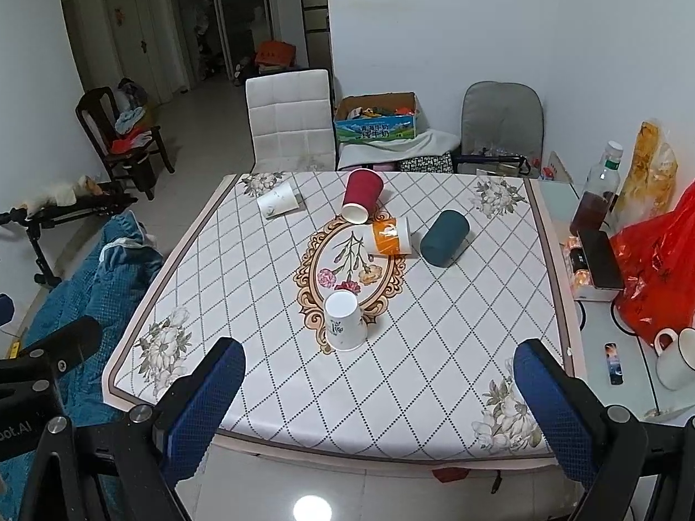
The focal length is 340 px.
Q1. So which is further, the blue blanket at (105, 290) or the white paper cup at (345, 324)? Answer in a sentence.
A1. When the blue blanket at (105, 290) and the white paper cup at (345, 324) are compared by camera distance, the farther is the blue blanket.

Q2. So which is further, the red bag at (661, 255) or the bottle at (602, 182)? Answer in a sentence.
A2. When the red bag at (661, 255) and the bottle at (602, 182) are compared by camera distance, the farther is the bottle.

Q3. How far should the jaws open to grab the white paper cup at (345, 324), in millimeters? A rough figure will do. Answer in a sentence.
A3. The physical width of the white paper cup at (345, 324) comes out to 67 mm.

Q4. Between the blue blanket at (105, 290) and the white paper cup at (345, 324), how far is it, in millimeters? A rough figure will do. Answer in a sentence.
A4. The Euclidean distance from the white paper cup at (345, 324) to the blue blanket at (105, 290) measures 1040 mm.

